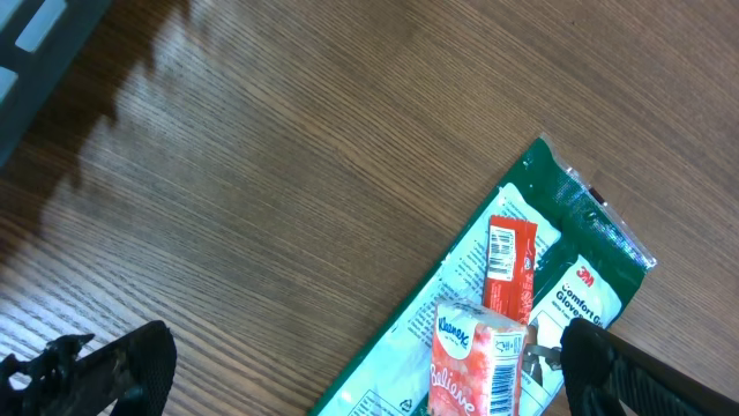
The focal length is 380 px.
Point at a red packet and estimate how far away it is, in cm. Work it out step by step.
Location: (512, 252)
Edge pixels: (488, 268), (533, 272)
Size in pixels = √((533 − 488)² + (272 − 268)²) = 45 px
Actual size ≈ 2.8 cm
Distance from the camera = focal length × actual size ÷ size in pixels = 380 × 2.8 ÷ 45 = 23.6 cm
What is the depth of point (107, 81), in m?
0.206
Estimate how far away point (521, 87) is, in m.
0.259
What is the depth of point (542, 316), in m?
0.249
